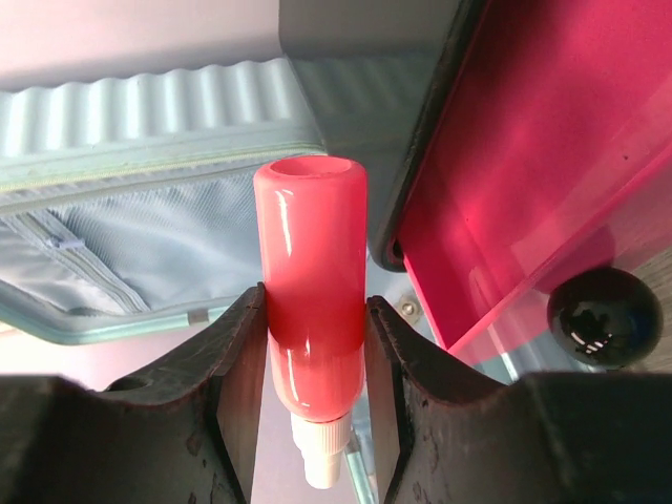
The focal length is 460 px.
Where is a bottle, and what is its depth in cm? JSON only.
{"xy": [309, 186], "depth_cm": 11.6}
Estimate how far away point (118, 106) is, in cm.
37.5
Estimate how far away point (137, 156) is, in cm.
35.3
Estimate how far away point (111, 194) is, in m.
0.39
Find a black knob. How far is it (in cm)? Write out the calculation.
Position in the image: (603, 310)
Endpoints: (583, 273), (628, 364)
Span in pixels = √((628 − 583)² + (364 − 273)²) = 102 px
True span ≈ 2.9 cm
Distance = focal length × true span ÷ span in pixels = 460 × 2.9 ÷ 102 = 13.1 cm
